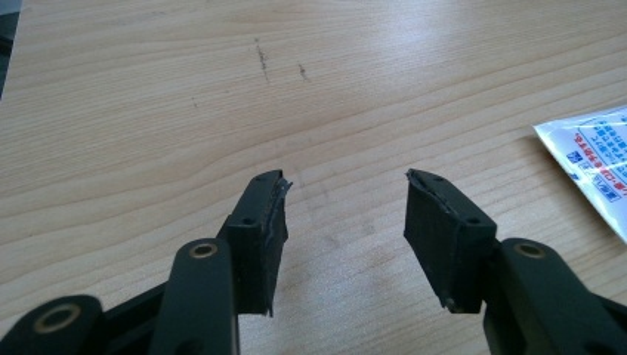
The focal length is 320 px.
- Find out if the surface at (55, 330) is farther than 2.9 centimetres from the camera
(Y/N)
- Y
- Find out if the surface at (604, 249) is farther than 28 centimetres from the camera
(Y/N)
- N
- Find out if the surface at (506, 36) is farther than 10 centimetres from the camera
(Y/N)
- Y
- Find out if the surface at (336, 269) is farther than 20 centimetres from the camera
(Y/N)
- N
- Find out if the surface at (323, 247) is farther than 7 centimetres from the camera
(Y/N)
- Y
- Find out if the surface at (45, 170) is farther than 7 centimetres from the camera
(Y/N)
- Y
